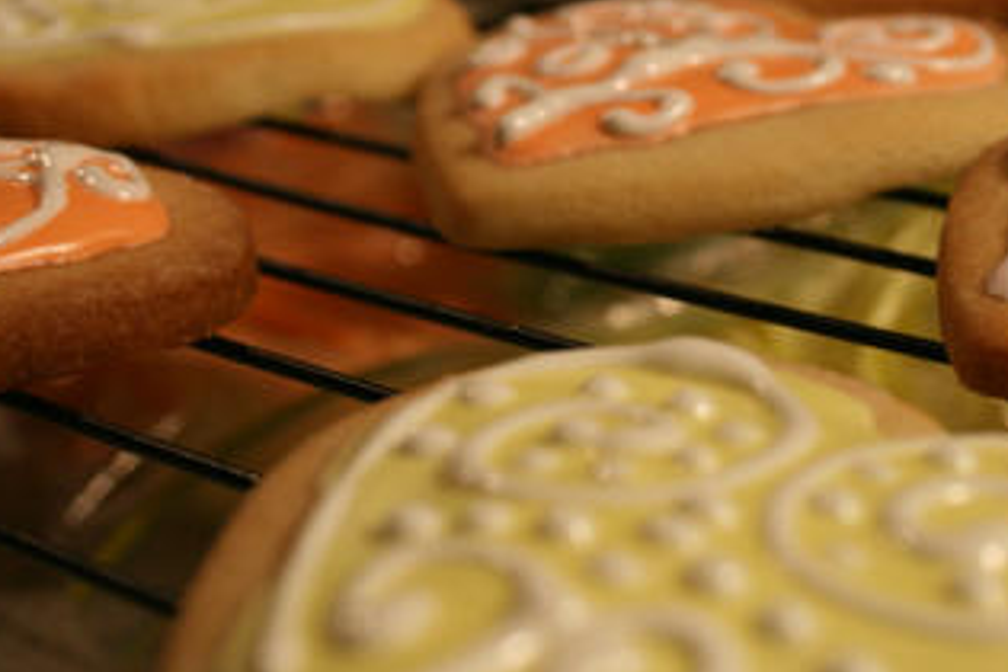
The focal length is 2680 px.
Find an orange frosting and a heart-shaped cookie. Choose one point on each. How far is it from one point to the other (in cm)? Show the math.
Orange frosting: pixel (696, 72), depth ≈ 28.7 cm
Heart-shaped cookie: pixel (705, 113), depth ≈ 28.1 cm
Gap in the image plane ≈ 0.5 cm
Depth gap = 28.7 - 28.1 = 0.6 cm
Total distance = √(gap in the image plane² + depth gap²) = √(0.5² + 0.6²) = 0.8 cm
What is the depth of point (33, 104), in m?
0.302
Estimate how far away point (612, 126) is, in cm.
27.7
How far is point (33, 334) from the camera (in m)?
0.248
